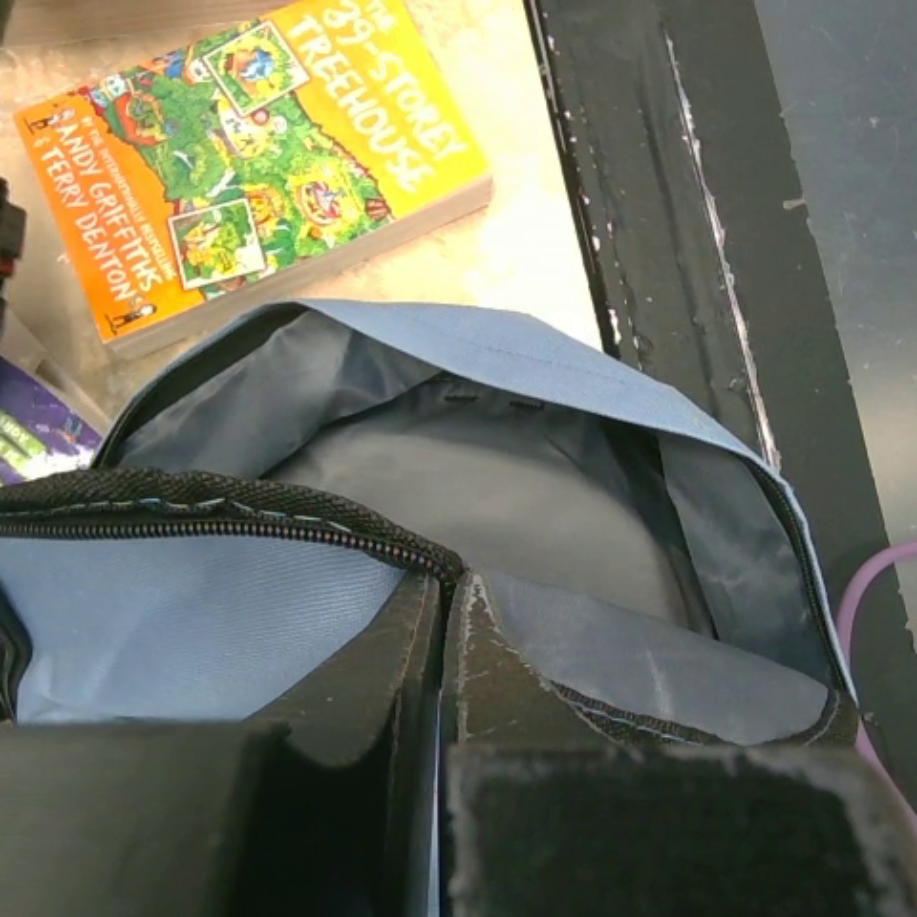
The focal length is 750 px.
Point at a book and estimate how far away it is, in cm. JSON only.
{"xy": [224, 172], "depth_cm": 35.4}
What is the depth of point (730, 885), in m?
0.03
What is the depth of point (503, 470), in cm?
35.1
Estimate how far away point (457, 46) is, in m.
0.39
